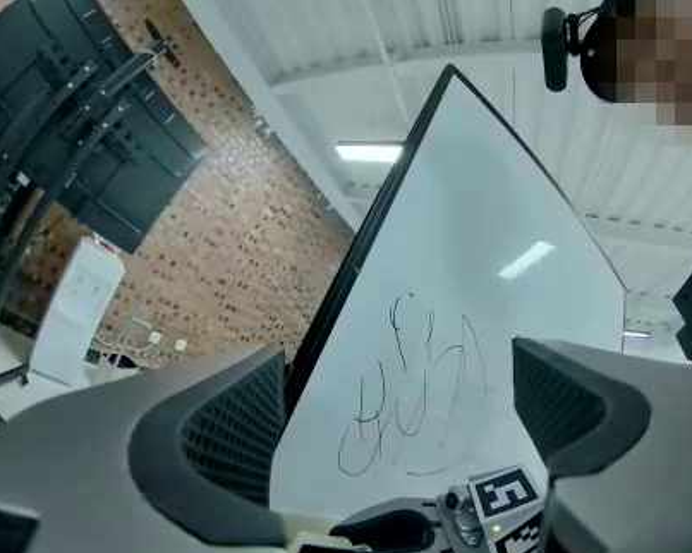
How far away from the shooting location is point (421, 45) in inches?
47.07

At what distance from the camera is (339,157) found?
2.79 m

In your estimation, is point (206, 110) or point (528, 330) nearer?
point (528, 330)

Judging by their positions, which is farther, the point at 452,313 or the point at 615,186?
the point at 615,186

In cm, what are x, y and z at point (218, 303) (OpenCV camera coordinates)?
(-113.1, 26.2, 233.7)

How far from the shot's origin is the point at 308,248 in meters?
3.03

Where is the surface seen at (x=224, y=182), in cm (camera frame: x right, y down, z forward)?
(-105.2, -73.7, 206.3)

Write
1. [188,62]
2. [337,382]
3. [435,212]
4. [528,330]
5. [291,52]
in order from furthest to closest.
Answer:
1. [291,52]
2. [188,62]
3. [528,330]
4. [435,212]
5. [337,382]

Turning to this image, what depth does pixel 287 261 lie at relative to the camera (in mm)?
2843

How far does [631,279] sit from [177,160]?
4.78 m

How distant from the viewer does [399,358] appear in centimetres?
30.9

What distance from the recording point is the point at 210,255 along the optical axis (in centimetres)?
217.2

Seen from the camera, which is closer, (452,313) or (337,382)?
(337,382)

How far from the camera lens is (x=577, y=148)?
4.105 ft

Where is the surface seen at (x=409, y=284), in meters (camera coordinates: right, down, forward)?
(0.078, 0.011, 0.318)

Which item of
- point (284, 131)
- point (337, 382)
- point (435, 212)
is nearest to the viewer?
point (337, 382)

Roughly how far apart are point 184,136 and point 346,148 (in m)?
1.32

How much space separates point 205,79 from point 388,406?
7.666 ft

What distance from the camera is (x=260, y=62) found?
195.7cm

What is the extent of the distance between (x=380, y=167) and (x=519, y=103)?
63.70 inches

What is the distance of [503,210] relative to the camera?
402 mm

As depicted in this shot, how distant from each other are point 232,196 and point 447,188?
87.09 inches

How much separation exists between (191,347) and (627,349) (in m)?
6.91
